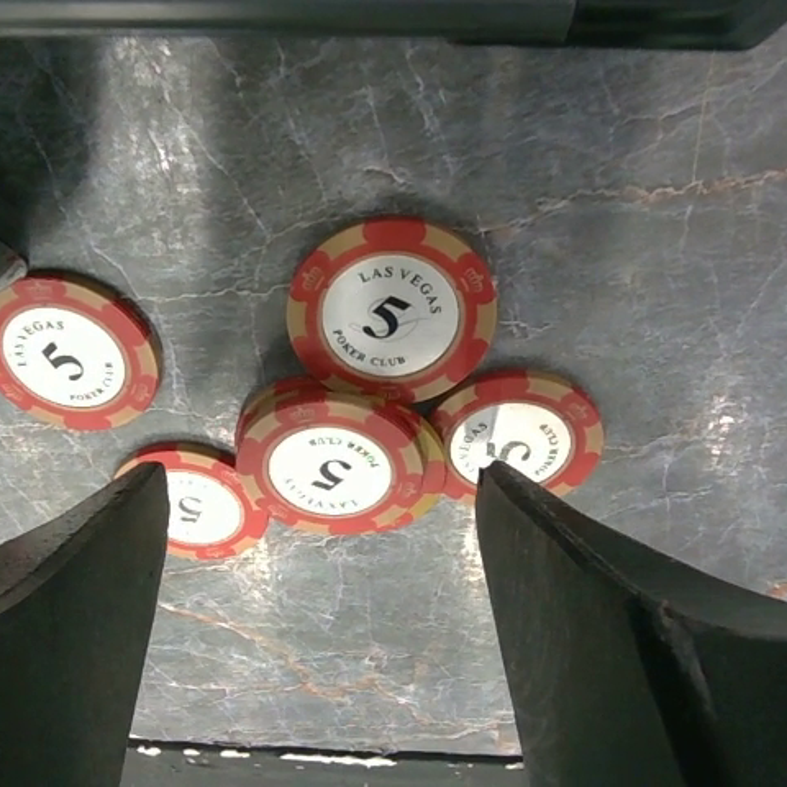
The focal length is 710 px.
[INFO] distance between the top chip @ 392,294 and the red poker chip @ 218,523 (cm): 8
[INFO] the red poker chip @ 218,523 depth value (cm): 18
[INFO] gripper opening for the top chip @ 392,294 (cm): 4
